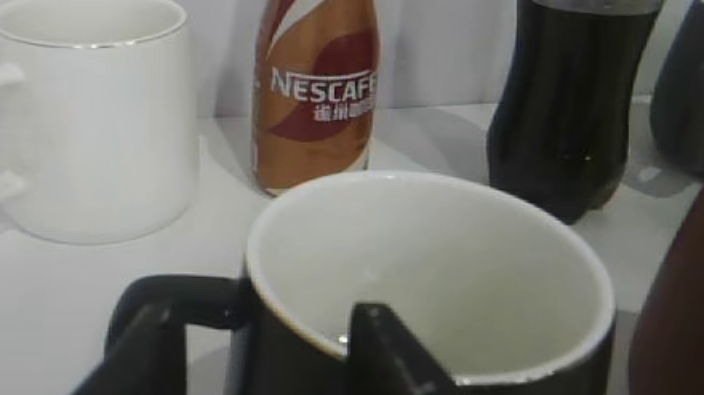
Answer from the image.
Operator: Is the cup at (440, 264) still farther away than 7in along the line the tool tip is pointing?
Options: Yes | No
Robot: No
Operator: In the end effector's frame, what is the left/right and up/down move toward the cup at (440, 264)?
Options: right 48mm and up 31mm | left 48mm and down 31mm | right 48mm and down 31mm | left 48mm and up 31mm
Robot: right 48mm and down 31mm
